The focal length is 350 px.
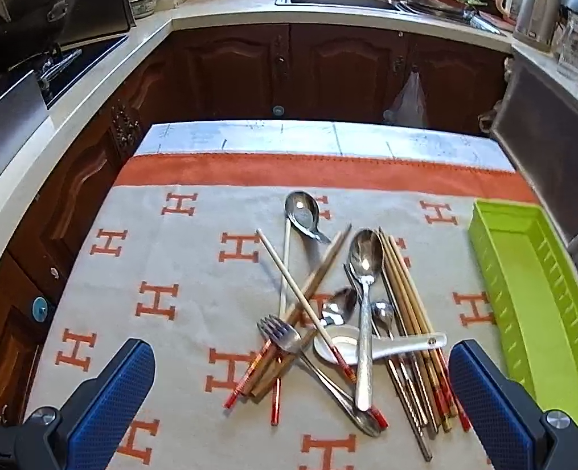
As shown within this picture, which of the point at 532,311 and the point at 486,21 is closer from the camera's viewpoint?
the point at 532,311

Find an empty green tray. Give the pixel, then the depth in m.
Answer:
(536, 307), 0.337 m

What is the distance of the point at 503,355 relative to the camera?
0.995ft

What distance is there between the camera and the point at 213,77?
1.004m

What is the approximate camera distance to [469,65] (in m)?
0.936

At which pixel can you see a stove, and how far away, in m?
[72, 68], 0.609 m

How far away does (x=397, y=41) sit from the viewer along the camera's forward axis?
0.906 metres

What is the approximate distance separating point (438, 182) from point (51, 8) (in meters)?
0.809

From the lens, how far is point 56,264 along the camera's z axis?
1.521 feet

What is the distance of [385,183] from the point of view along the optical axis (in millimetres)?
479

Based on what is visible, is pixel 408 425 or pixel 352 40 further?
pixel 352 40

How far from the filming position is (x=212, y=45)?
0.926 metres

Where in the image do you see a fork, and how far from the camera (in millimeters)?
(282, 333), 312 millimeters

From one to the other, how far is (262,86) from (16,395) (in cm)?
101.8

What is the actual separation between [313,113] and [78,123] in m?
0.783

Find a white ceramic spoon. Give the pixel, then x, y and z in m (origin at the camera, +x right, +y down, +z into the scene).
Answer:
(379, 347), at (0.084, 0.105, 0.307)

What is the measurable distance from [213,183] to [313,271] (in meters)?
0.202

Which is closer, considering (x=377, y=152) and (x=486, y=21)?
(x=377, y=152)

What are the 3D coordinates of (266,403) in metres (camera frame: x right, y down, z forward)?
(-0.020, 0.148, 0.282)

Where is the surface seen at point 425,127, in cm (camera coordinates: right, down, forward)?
(46.1, -36.7, 108.9)

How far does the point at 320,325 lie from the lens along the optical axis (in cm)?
31.6
